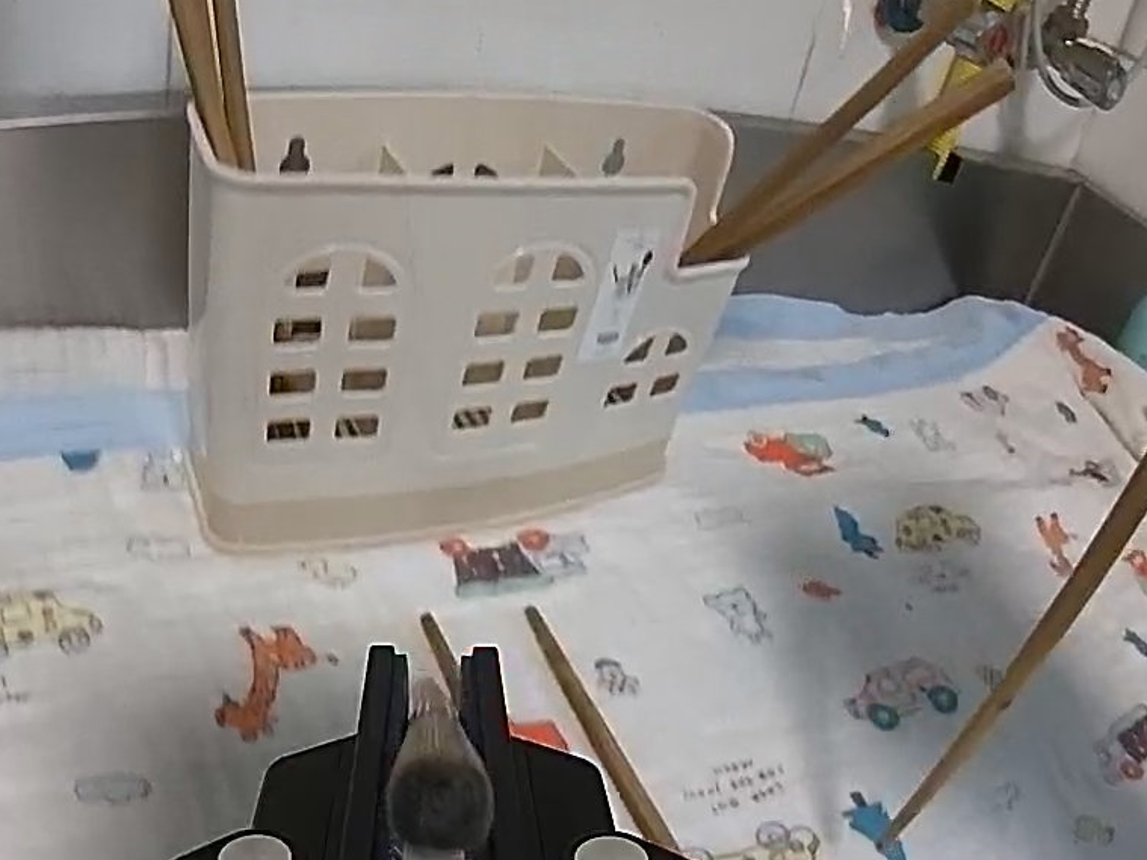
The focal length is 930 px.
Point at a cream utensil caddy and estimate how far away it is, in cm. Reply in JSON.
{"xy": [442, 354], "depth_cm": 28.8}
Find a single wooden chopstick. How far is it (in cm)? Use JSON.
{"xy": [434, 762], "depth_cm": 9.1}
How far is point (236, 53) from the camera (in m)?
0.256
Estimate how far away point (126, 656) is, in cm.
27.5
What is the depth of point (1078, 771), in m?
0.287
